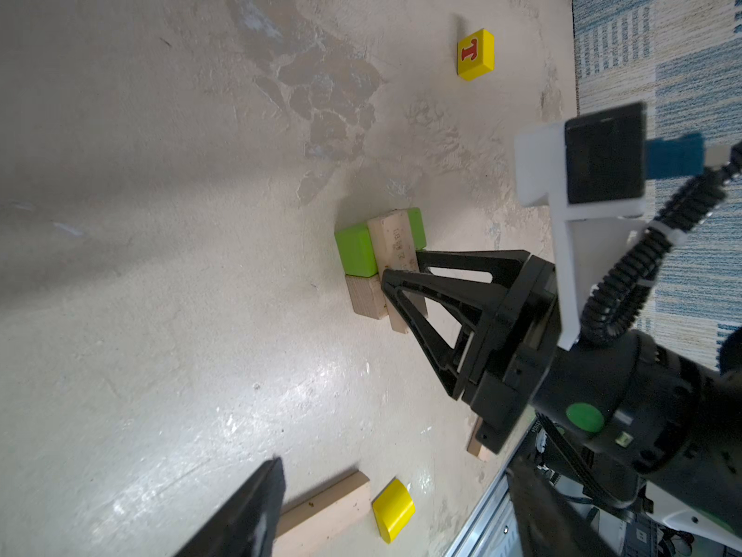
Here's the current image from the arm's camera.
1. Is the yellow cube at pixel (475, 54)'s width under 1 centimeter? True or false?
false
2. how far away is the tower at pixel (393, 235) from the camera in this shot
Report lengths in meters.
The depth is 0.200 meters.
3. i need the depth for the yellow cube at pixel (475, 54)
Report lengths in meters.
Roughly 0.291 meters.
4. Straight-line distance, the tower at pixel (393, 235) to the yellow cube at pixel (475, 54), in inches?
8.0 inches or so.
